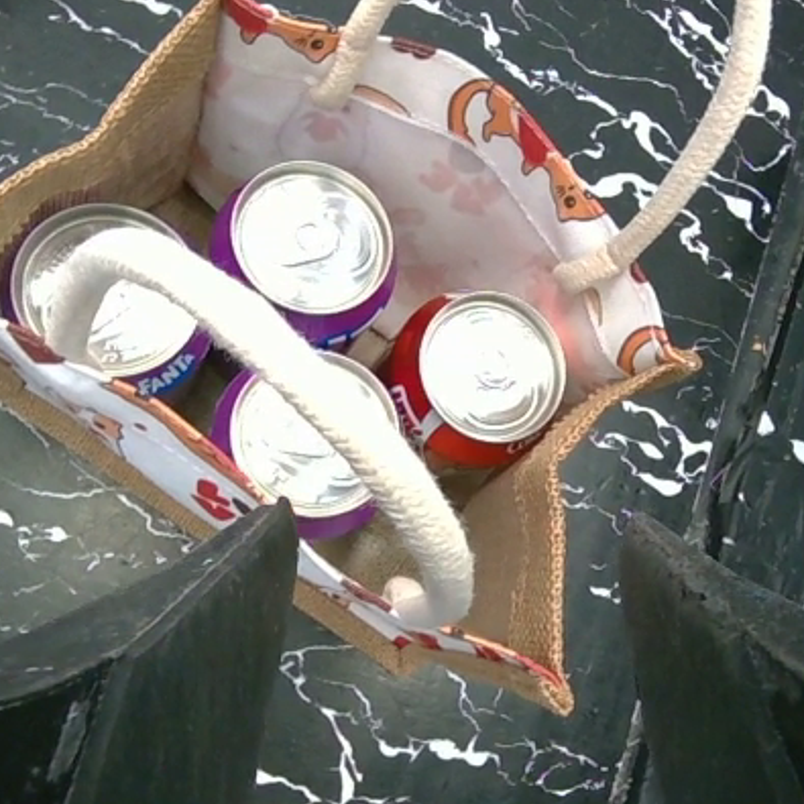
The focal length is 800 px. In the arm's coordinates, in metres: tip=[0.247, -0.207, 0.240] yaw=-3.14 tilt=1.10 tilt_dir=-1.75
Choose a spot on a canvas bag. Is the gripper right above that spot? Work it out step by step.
Canvas bag: pixel (220, 106)
Spot straight below the gripper: (451, 530)
Offset right in the image ≈ -0.045 m
Offset up in the image ≈ 0.154 m
Image right, in the arm's axes = (cos(yaw), sin(yaw)) = (cos(-3.14), sin(-3.14)) = (-1.000, -0.002)
Image up, in the arm's axes = (-sin(yaw), cos(yaw)) = (0.002, -1.000)
Move = offset right * image right + offset up * image up = -0.045 * (-1.000, -0.002) + 0.154 * (0.002, -1.000) = (0.045, -0.154) m
New position = tip + move = (0.247, -0.207) + (0.045, -0.154) = (0.292, -0.361) m
Length of the move = sqrt(0.045^2 + (-0.154)^2) = 0.160 m
Lined up (within 0.02 m)? 0.160 >= 0.02, so no
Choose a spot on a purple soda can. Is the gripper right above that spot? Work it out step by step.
Purple soda can: pixel (302, 235)
Spot straight below the gripper: (451, 530)
Offset right in the image ≈ -0.016 m
Offset up in the image ≈ 0.104 m
Image right, in the arm's axes = (cos(yaw), sin(yaw)) = (cos(-3.14), sin(-3.14)) = (-1.000, -0.002)
Image up, in the arm's axes = (-sin(yaw), cos(yaw)) = (0.002, -1.000)
Move = offset right * image right + offset up * image up = -0.016 * (-1.000, -0.002) + 0.104 * (0.002, -1.000) = (0.016, -0.104) m
New position = tip + move = (0.247, -0.207) + (0.016, -0.104) = (0.263, -0.311) m
Length of the move = sqrt(0.016^2 + (-0.104)^2) = 0.105 m
Lined up (within 0.02 m)? 0.105 >= 0.02, so no
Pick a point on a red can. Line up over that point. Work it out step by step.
Red can: pixel (473, 373)
Spot straight below the gripper: (451, 530)
Offset right in the image ≈ 0.044 m
Offset up in the image ≈ 0.062 m
Image right, in the arm's axes = (cos(yaw), sin(yaw)) = (cos(-3.14), sin(-3.14)) = (-1.000, -0.002)
Image up, in the arm's axes = (-sin(yaw), cos(yaw)) = (0.002, -1.000)
Move = offset right * image right + offset up * image up = 0.044 * (-1.000, -0.002) + 0.062 * (0.002, -1.000) = (-0.044, -0.062) m
New position = tip + move = (0.247, -0.207) + (-0.044, -0.062) = (0.203, -0.269) m
Length of the move = sqrt((-0.044)^2 + (-0.062)^2) = 0.076 m
Already lined up (within 0.02 m)? 0.076 >= 0.02, so no
